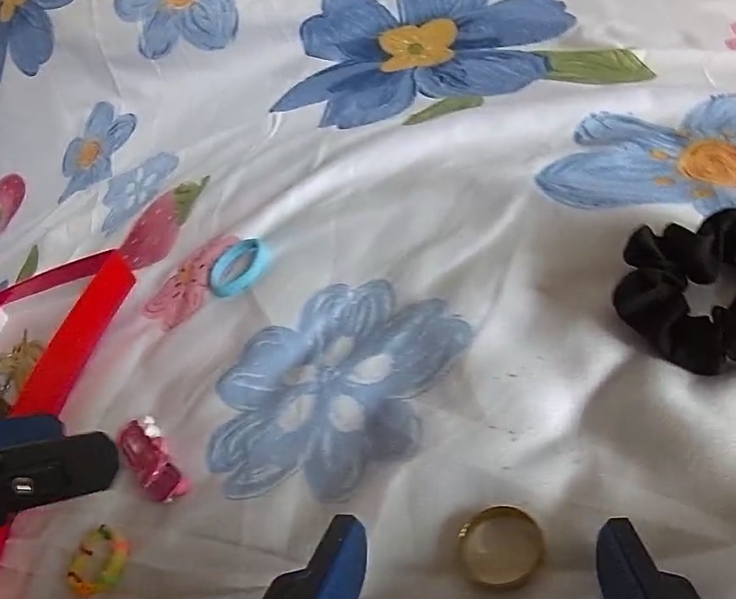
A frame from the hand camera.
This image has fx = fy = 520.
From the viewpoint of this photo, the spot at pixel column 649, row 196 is 198 mm away.
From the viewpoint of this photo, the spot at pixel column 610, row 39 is 356 mm away.
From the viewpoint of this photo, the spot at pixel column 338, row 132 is 378 mm away.
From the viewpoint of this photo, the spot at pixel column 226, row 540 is 155 mm away.
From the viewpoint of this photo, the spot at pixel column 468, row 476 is 141 mm away.
